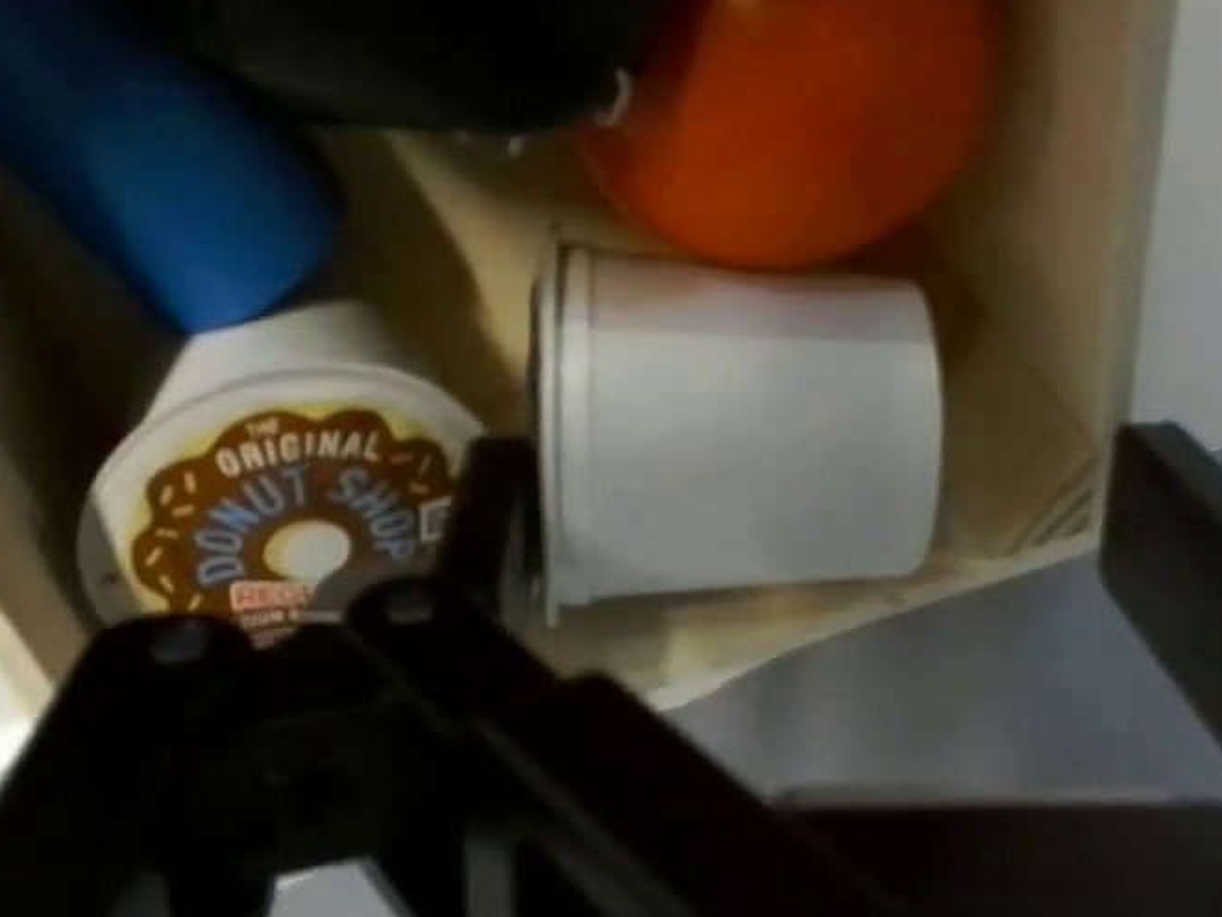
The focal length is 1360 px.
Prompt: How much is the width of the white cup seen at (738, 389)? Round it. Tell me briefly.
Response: Just about 5 cm.

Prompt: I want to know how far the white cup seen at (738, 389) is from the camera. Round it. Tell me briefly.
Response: The camera is 16 cm from the white cup seen at (738, 389).

